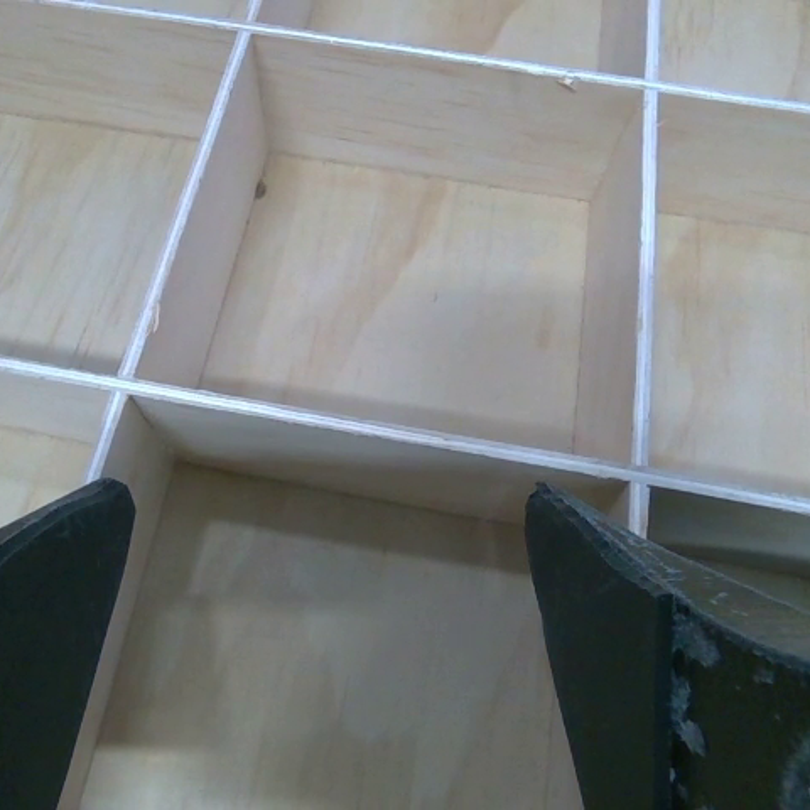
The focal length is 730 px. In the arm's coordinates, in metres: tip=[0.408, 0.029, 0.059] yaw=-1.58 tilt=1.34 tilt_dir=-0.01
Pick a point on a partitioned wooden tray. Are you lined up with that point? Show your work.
Partitioned wooden tray: pixel (336, 265)
Spot straight below the gripper: (327, 549)
Error right in the picture ≈ 0.001 m
Error up in the picture ≈ 0.086 m
Picture right, in the arm's axes = (cos(yaw), sin(yaw)) = (cos(-1.58), sin(-1.58)) = (-0.009, -1.000)
Picture up, in the arm's axes = (-sin(yaw), cos(yaw)) = (1.000, -0.009)
Move = error right * picture right + error up * picture up = 0.001 * (-0.009, -1.000) + 0.086 * (1.000, -0.009) = (0.086, -0.002) m
Goal = tip + move = (0.408, 0.029) + (0.086, -0.002) = (0.494, 0.027) m
Distance to move = sqrt(0.086^2 + (-0.002)^2) = 0.086 m
Lined up (within 0.02 m)? 0.086 >= 0.02, so no
